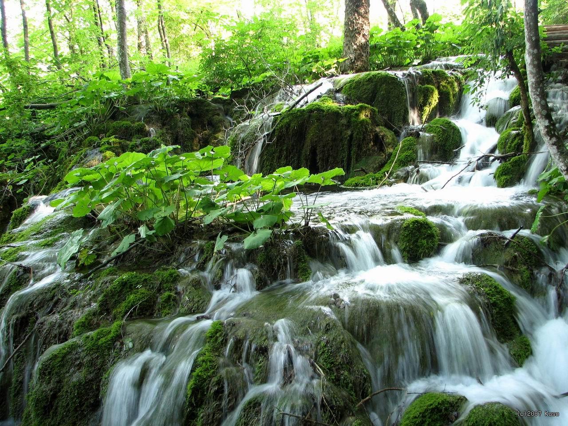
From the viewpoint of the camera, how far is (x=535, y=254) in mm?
3312

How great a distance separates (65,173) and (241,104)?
506 centimetres

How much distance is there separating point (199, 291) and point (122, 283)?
2.33ft

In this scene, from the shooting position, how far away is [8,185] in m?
7.23

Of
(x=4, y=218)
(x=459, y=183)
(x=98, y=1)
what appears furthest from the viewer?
(x=98, y=1)

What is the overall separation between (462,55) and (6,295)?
34.7 feet

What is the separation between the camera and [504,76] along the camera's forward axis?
489 centimetres

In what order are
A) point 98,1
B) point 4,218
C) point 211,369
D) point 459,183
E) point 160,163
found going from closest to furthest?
1. point 211,369
2. point 160,163
3. point 459,183
4. point 4,218
5. point 98,1

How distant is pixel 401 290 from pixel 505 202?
2.21 m

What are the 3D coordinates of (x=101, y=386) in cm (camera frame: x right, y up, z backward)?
(-130, -124, -252)

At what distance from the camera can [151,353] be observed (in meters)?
2.63

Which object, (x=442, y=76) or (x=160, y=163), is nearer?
(x=160, y=163)

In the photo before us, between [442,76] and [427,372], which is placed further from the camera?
[442,76]

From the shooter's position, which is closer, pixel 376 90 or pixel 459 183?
pixel 459 183

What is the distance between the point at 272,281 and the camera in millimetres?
3402

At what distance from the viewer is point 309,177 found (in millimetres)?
3240

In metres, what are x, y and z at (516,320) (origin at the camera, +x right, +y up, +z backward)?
(1.90, -0.88, -2.88)

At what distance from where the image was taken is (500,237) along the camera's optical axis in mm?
3496

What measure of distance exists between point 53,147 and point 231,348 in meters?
8.70

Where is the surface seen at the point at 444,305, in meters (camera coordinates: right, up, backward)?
(1.28, -0.74, -2.81)

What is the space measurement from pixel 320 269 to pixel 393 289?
771mm

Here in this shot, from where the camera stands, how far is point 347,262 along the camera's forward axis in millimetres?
3617

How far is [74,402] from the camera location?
2.49 meters
